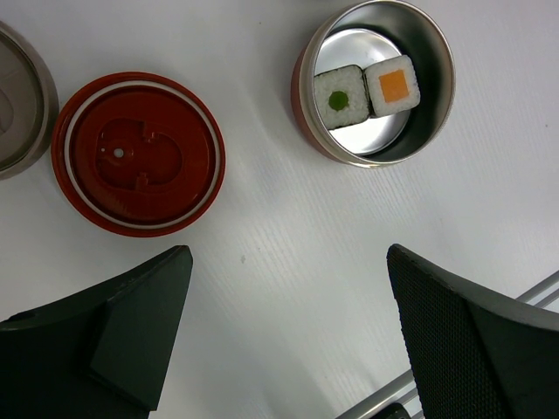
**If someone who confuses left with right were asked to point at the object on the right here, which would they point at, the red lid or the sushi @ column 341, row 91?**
the red lid

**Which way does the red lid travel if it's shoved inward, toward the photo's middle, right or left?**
right

